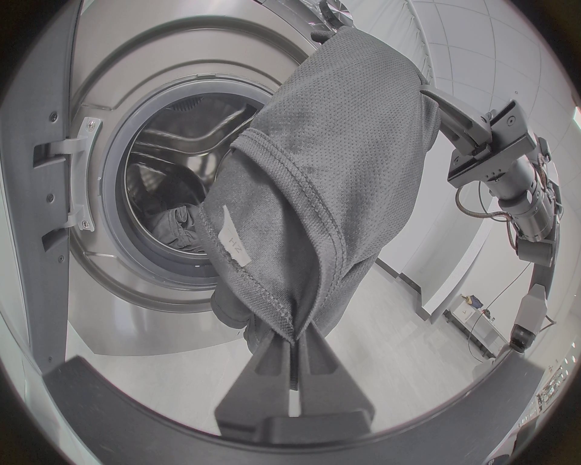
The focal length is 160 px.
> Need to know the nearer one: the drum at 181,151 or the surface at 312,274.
the surface at 312,274
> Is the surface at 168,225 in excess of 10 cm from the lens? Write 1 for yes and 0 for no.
1
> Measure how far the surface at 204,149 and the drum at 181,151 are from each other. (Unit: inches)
about 2.4 in
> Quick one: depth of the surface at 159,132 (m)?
about 0.283 m
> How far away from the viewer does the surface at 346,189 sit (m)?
about 0.070 m
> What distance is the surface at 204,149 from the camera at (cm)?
about 36.4 cm
